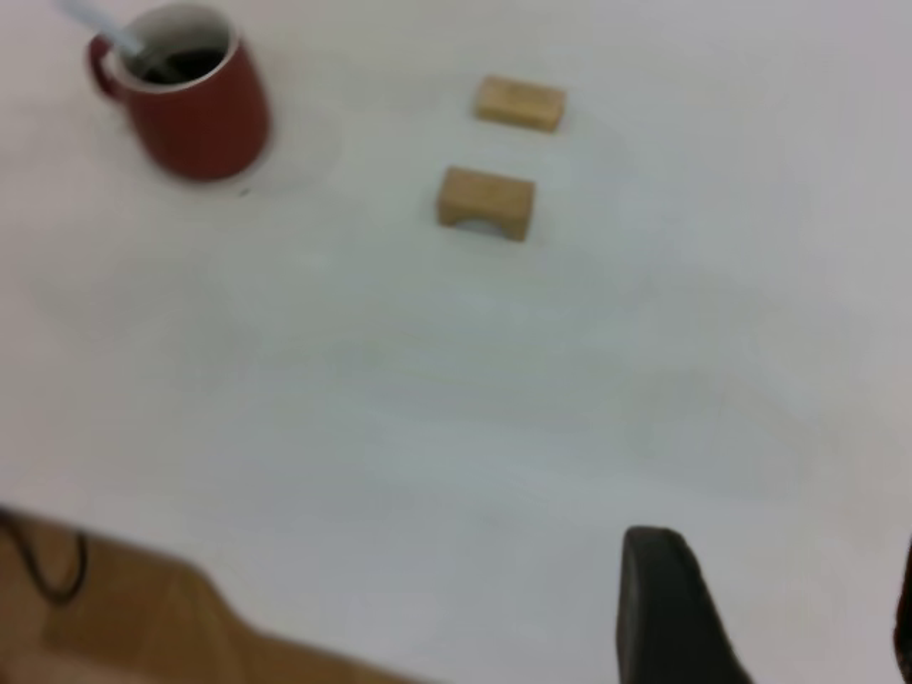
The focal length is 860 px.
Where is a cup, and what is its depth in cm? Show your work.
Position in the image: (191, 96)
Opposite edges: (132, 120), (251, 64)
Size in the image = √((251 − 132)² + (120 − 64)²) = 132 px
Physical size ≈ 8.4 cm
Depth = focal length × physical size / size in the image = 860 × 8.4 / 132 = 54.7 cm
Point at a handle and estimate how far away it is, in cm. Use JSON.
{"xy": [96, 50], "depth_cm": 58.6}
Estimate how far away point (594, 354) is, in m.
0.55
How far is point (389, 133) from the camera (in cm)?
62.9
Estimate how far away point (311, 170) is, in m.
0.61
